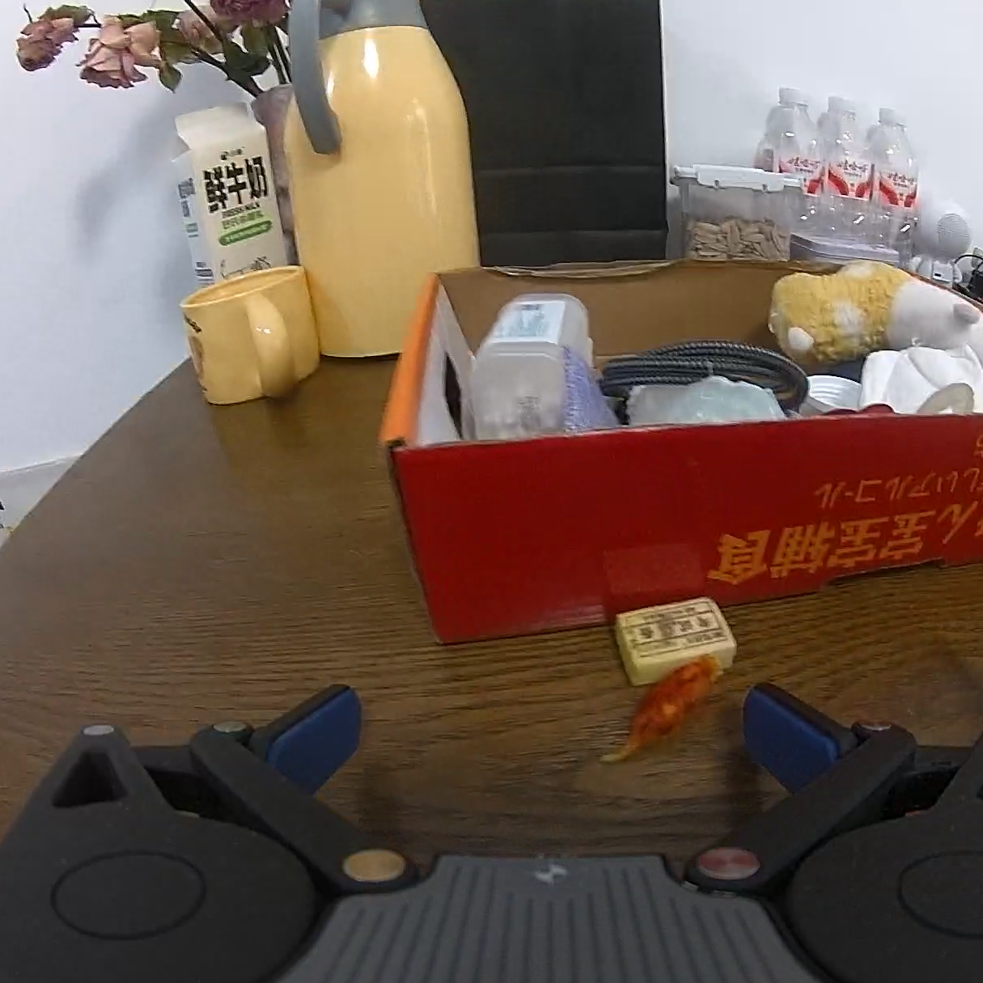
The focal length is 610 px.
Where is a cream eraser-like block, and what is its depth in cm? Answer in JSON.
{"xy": [667, 637], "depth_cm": 17.0}
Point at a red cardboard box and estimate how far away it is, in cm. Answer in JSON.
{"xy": [564, 531], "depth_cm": 16.2}
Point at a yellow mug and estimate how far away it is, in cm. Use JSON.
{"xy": [254, 341], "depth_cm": 31.7}
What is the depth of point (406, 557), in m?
0.225
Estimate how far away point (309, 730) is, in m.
0.111
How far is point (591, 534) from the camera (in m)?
0.163
